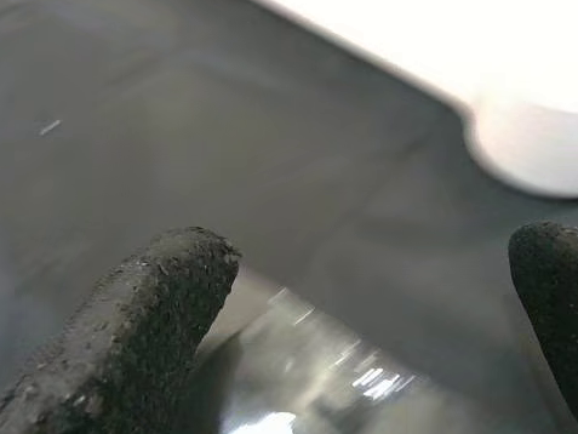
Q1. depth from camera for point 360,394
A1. Approximately 123 mm

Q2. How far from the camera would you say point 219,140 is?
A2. Approximately 202 mm

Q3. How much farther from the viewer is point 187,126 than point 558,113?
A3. Approximately 62 mm

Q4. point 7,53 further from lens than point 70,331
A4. Yes

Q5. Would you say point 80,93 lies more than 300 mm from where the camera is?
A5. No

